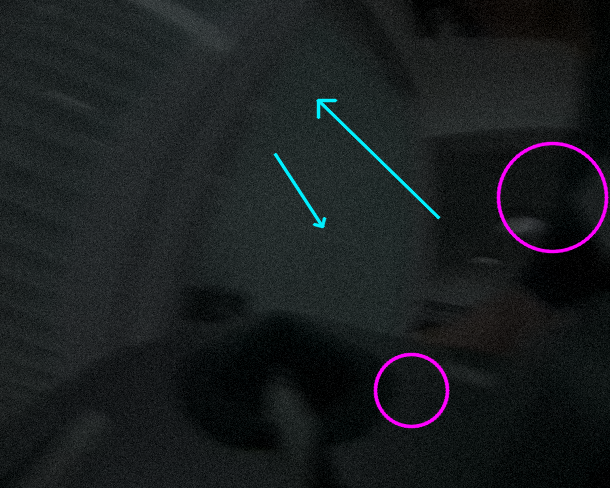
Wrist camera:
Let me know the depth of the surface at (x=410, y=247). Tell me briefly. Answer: Estimated at 664 millimeters.
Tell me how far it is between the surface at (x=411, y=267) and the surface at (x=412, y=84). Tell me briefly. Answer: Around 1089 millimeters.
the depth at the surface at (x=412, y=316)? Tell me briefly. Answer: 712 millimeters.
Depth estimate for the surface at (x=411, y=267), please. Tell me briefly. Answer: The surface at (x=411, y=267) sits about 703 millimeters away.
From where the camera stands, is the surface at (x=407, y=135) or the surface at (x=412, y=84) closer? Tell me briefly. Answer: Looks like the surface at (x=407, y=135).
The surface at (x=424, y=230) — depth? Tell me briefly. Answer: Close to 748 millimeters.
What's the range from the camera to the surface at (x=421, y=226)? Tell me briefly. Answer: Somewhere near 745 millimeters.
